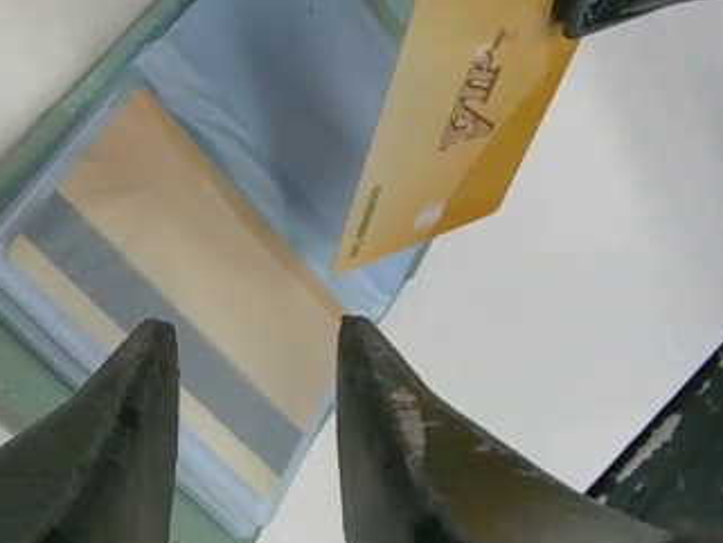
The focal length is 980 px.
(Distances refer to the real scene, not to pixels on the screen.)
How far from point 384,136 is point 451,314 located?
0.342ft

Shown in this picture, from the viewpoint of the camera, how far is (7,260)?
0.624ft

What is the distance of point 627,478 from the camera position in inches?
13.73

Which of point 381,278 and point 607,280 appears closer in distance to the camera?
point 381,278

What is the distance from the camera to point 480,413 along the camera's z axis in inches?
11.87

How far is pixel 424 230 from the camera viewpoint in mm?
239

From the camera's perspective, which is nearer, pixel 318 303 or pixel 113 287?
pixel 113 287

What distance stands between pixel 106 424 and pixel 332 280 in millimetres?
157

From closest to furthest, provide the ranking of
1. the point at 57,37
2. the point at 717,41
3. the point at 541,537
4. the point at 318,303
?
the point at 541,537 → the point at 57,37 → the point at 318,303 → the point at 717,41

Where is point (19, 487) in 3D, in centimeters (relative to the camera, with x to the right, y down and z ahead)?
(-3.0, 1.9, 8.3)

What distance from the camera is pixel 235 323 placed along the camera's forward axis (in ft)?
0.747

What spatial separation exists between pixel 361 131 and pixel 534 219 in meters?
0.087

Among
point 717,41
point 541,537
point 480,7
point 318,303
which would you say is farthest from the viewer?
point 717,41

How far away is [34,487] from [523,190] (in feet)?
0.849

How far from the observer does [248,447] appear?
0.749ft

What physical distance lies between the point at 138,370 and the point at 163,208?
0.106 metres

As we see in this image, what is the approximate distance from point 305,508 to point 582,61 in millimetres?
195

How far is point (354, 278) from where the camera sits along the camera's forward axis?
260 mm

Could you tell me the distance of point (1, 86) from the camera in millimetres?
202

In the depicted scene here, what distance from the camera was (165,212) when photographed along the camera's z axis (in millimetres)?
217

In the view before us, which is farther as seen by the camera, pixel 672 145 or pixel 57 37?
pixel 672 145

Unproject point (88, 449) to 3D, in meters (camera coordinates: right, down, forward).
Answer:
(-0.026, 0.017, 0.092)

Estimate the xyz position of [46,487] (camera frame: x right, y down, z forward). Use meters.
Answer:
(-0.027, 0.019, 0.083)
